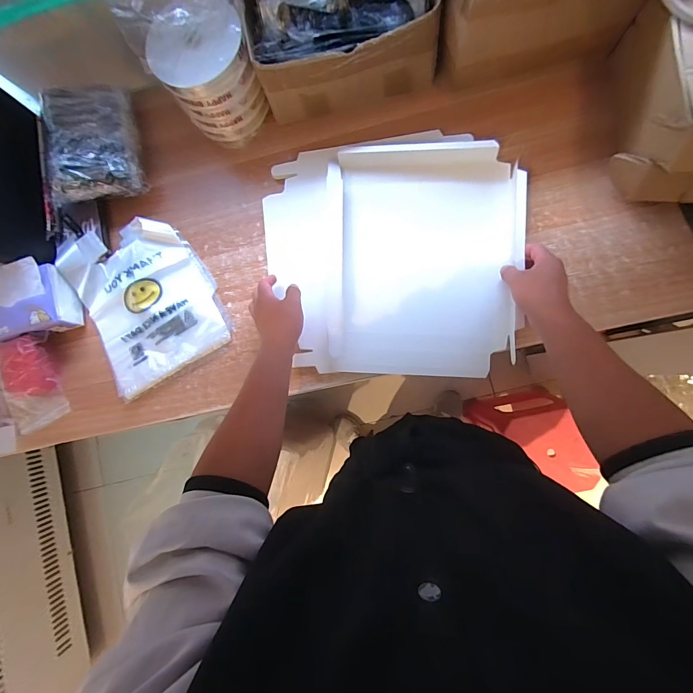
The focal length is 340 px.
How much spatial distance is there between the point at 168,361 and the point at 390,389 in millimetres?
964

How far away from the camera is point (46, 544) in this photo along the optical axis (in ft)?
3.818

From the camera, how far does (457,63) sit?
476mm

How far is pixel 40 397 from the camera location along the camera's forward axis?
1.816ft

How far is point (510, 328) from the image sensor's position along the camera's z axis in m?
0.485

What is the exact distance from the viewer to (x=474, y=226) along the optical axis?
516 millimetres

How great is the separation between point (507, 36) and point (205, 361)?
623 mm

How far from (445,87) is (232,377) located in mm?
568

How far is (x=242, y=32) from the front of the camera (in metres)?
0.462

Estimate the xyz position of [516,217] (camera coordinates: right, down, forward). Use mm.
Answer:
(239, -182, 486)

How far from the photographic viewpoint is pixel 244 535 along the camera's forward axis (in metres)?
0.286

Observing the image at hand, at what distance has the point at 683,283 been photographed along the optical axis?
0.487 meters

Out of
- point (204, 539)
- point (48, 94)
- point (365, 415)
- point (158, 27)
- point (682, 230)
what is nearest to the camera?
point (204, 539)

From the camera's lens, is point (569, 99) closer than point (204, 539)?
No

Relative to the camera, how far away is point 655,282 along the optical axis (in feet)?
1.619

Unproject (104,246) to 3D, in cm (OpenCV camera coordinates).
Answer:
(-41.0, -17.0, 58.4)

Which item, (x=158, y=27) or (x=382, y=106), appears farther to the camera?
(x=382, y=106)

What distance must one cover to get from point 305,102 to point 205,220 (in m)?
0.245

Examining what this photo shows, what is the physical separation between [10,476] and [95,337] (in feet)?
3.079

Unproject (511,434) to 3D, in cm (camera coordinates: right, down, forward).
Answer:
(46.3, 24.6, 96.5)

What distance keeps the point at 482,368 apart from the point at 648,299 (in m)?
0.260

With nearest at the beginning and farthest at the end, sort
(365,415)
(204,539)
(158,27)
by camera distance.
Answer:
(204,539) < (158,27) < (365,415)
